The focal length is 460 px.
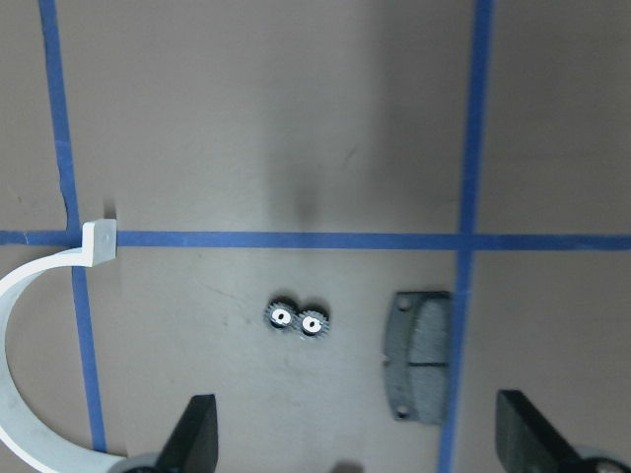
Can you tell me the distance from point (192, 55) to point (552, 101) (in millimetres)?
202

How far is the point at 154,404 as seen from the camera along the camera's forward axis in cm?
31.3

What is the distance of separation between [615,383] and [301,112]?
10.23 inches

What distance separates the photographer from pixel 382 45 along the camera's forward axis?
0.251 metres

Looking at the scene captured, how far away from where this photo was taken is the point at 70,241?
0.289 m

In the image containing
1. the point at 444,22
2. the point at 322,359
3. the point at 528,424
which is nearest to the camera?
the point at 528,424

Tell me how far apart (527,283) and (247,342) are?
7.04 inches

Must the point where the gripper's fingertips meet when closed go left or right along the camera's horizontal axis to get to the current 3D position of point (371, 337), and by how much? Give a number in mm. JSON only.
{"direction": "right", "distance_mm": 21}

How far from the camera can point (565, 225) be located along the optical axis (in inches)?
10.56

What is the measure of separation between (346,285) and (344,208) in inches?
1.91

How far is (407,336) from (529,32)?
7.29 inches

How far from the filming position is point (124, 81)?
0.865 feet

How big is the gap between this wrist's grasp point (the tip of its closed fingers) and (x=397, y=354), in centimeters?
13.3

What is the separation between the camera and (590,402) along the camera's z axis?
294 mm

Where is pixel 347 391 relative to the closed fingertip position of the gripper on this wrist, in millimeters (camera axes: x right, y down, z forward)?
(7, 44, 142)

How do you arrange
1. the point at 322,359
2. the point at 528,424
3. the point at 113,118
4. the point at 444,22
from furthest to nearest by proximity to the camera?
1. the point at 322,359
2. the point at 113,118
3. the point at 444,22
4. the point at 528,424

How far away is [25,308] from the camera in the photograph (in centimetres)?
30.2

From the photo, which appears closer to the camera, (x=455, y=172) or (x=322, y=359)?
(x=455, y=172)

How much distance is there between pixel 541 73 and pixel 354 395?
22.4 centimetres

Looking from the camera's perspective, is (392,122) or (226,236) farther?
(226,236)

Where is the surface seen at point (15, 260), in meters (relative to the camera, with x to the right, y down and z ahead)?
(-0.195, 0.014, 0.294)

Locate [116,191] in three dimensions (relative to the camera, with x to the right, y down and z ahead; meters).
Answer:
(-0.123, -0.029, 0.279)

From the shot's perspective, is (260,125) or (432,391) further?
(432,391)

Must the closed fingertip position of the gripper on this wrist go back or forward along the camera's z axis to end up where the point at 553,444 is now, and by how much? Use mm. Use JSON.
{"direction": "back", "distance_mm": 48}

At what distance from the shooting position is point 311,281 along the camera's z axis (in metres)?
0.286

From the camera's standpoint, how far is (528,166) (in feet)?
0.858

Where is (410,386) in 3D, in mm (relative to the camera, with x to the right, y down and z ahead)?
(59, 94, 290)
